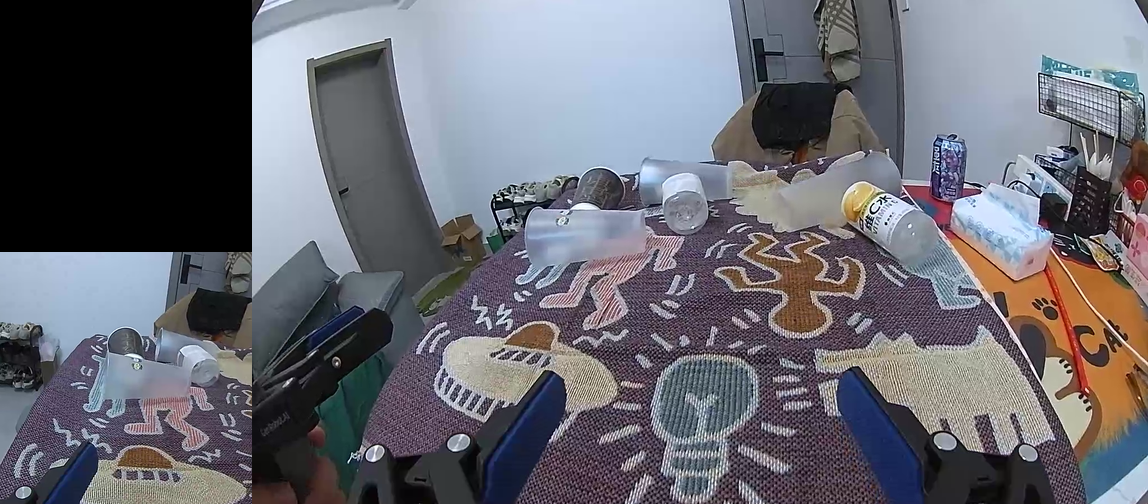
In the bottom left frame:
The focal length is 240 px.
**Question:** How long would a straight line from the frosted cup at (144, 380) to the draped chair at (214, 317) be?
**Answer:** 84.4 cm.

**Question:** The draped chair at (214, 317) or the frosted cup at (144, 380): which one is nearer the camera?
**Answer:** The frosted cup.

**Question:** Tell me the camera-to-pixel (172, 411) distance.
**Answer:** 39.9 cm.

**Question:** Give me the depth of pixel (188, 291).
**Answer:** 175.6 cm.

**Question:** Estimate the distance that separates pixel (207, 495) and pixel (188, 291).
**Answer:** 177.4 cm.

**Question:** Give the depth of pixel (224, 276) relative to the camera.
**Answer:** 167.1 cm.

